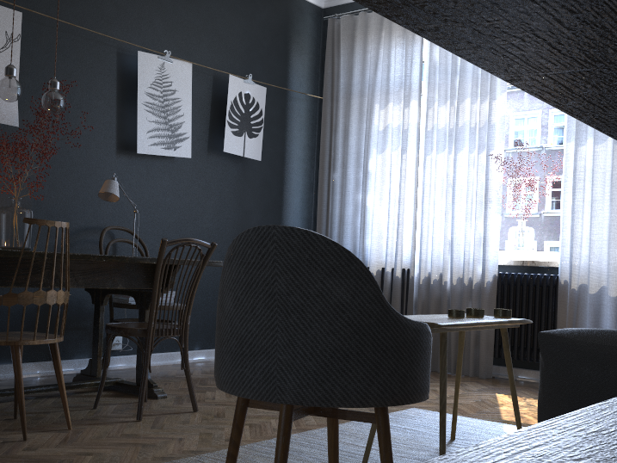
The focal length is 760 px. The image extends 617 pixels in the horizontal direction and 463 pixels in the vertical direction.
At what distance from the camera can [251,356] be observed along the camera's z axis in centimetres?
199

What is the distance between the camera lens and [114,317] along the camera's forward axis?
195 inches

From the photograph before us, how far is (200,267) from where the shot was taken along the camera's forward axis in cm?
356

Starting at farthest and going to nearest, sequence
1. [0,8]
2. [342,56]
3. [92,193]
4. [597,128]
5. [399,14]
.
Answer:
[342,56], [92,193], [0,8], [597,128], [399,14]

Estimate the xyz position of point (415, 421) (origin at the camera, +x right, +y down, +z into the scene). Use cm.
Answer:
(51, 90, 359)

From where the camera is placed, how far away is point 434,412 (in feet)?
12.6

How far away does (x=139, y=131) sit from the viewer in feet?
16.4

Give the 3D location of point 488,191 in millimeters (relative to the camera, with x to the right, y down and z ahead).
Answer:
(1254, -278, 5304)

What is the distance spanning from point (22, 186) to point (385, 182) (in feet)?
8.81

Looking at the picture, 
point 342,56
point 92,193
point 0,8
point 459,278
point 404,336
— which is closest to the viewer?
point 404,336

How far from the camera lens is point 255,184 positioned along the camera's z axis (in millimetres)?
5987

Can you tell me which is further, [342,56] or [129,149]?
[342,56]

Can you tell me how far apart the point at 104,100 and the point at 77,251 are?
98 centimetres

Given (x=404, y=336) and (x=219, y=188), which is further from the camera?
(x=219, y=188)

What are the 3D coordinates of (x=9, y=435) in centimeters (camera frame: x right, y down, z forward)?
(-116, 80, 297)

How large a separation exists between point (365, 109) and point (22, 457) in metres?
4.13

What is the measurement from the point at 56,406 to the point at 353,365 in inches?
85.4

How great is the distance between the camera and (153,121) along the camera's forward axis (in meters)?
5.09

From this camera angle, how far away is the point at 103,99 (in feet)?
16.1

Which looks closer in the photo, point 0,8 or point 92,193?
point 0,8

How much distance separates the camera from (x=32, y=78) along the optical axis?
4.51 m

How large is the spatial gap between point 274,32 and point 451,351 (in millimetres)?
2862

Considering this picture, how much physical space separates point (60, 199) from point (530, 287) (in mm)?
3087
